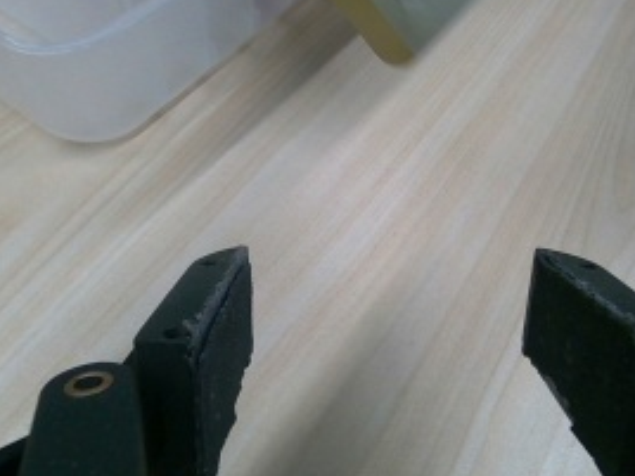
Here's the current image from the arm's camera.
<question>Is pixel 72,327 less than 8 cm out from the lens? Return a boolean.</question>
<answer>false</answer>
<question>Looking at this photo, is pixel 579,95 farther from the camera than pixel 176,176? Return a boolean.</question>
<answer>true</answer>
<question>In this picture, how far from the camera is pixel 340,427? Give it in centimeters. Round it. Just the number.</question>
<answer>15</answer>
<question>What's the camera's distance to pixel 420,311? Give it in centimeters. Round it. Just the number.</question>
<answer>17</answer>
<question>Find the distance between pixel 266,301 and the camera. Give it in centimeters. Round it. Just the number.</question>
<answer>16</answer>
